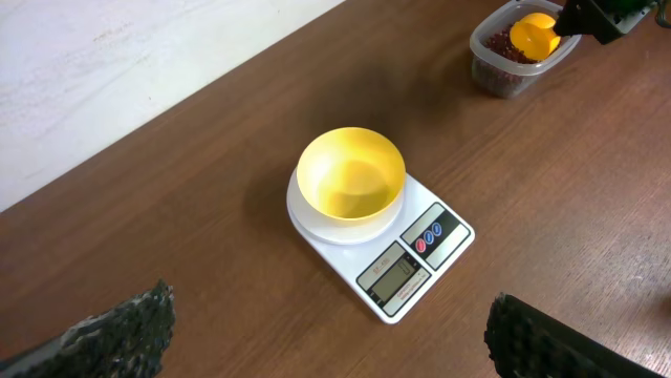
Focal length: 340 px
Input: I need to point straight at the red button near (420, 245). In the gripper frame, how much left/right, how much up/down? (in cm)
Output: right 9.8, down 15.9
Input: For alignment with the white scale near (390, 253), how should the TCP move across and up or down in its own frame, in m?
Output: right 0.062, down 0.165
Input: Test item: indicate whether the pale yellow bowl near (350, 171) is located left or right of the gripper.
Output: right
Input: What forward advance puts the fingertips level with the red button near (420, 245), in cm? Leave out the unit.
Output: 25.6
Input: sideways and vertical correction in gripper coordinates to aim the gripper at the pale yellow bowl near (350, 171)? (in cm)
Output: right 1.8, down 9.5
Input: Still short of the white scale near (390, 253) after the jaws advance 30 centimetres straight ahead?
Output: No
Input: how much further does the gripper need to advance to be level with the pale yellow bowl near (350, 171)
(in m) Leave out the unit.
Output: 0.321
